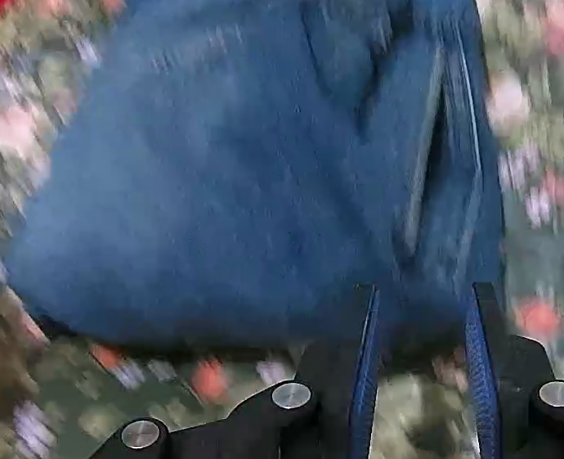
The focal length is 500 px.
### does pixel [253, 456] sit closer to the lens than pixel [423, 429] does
yes

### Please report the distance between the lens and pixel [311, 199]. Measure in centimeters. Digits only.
16.0

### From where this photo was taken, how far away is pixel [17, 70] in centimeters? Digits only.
44.7

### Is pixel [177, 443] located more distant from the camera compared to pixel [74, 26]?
no

